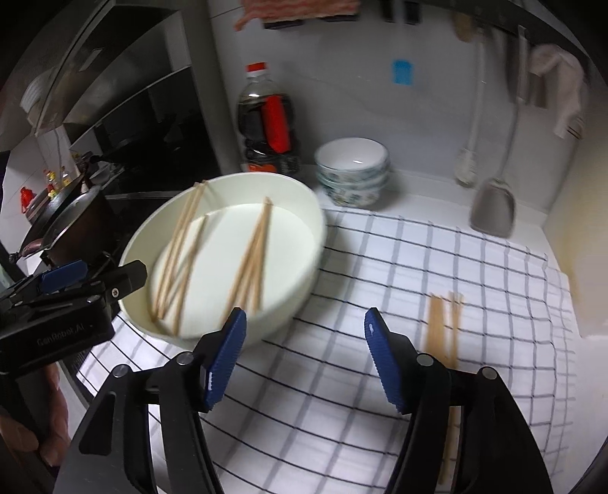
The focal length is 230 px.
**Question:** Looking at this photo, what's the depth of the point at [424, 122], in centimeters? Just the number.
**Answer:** 31.5

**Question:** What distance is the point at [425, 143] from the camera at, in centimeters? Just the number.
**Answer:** 34.3

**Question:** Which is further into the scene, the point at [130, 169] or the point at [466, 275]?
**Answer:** point at [130, 169]

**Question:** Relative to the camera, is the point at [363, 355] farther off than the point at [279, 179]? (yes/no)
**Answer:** no

